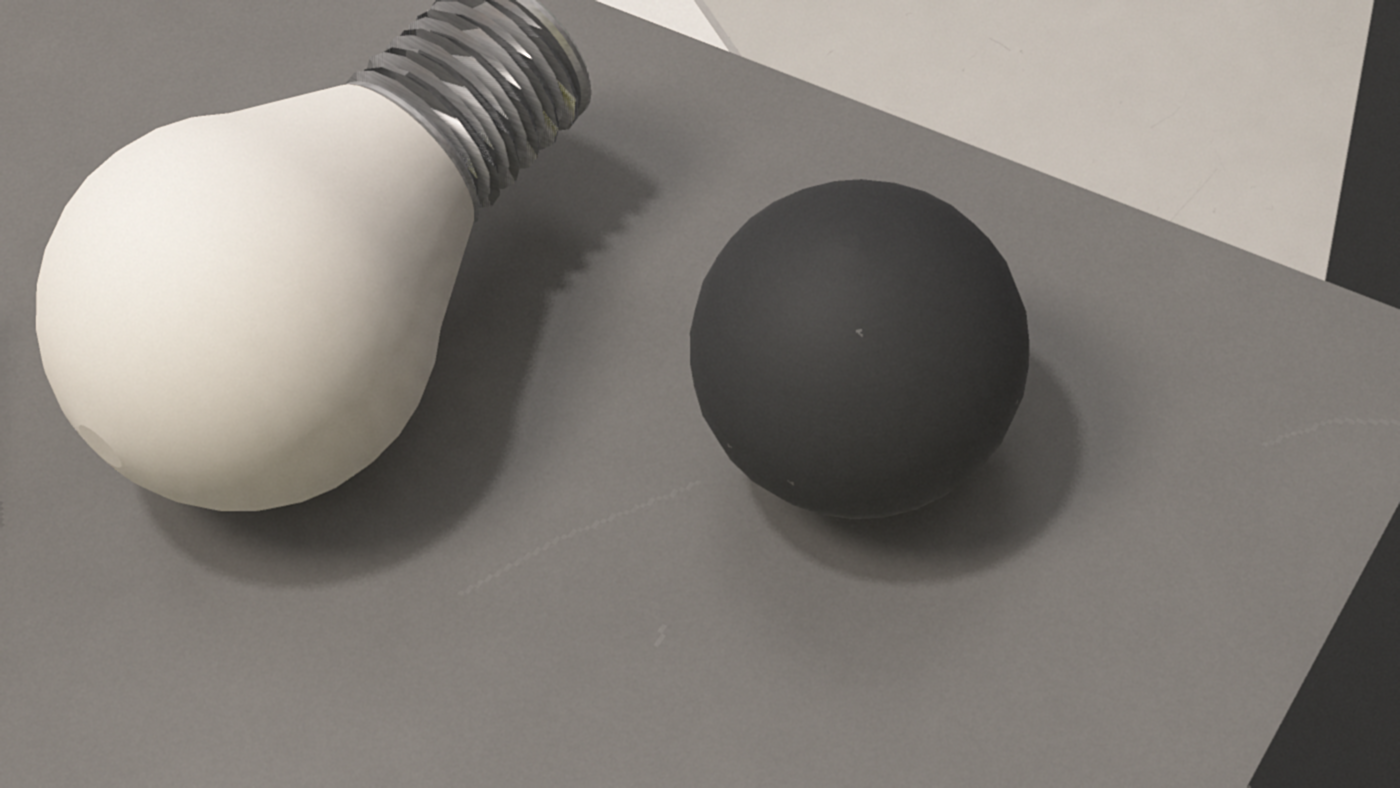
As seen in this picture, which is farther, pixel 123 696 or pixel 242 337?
pixel 123 696

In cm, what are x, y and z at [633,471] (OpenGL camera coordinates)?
(-0.9, -1.0, -32.8)

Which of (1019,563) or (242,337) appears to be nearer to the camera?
(242,337)

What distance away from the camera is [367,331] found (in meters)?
0.300

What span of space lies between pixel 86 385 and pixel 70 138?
8.7 cm

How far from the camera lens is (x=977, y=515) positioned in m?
0.318

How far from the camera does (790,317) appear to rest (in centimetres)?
29.0

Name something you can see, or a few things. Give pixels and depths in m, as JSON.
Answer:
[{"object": "bulb", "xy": [294, 260], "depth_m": 0.294}]

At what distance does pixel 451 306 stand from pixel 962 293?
0.087 m

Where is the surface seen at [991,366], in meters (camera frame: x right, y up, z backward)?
(0.035, 0.003, -0.294)

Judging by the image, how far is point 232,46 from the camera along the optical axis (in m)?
0.382

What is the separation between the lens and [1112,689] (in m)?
0.302

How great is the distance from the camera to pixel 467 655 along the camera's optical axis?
0.313m

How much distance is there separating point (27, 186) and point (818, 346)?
0.143 metres

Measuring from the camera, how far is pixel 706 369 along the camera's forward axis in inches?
11.82

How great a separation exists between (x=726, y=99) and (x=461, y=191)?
0.196ft

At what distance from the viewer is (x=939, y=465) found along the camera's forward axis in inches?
11.66
